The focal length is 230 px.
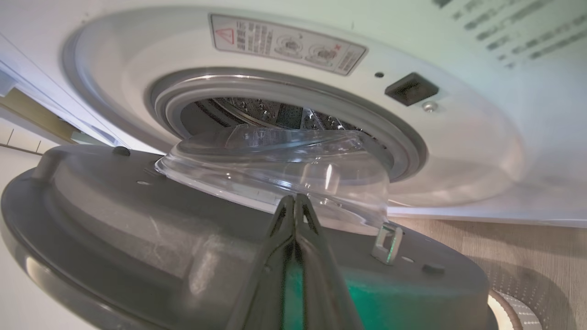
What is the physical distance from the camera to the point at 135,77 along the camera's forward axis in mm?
167

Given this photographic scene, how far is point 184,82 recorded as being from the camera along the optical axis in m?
0.164

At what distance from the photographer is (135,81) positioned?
174 millimetres

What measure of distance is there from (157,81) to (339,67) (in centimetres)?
13.7

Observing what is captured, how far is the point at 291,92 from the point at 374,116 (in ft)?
0.196

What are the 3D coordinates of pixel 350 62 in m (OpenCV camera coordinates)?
(0.029, -0.052, 0.112)

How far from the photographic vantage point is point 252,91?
0.509ft

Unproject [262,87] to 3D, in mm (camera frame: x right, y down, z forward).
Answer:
(-19, -51, 149)

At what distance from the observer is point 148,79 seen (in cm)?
16.7

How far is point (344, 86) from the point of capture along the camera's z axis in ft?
0.440

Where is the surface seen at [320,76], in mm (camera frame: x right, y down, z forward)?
(17, -51, 130)

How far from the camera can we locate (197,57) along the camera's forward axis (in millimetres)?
134

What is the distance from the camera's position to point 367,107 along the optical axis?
0.150 m

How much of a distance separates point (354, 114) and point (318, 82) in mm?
36

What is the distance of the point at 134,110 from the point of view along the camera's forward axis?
0.233 m
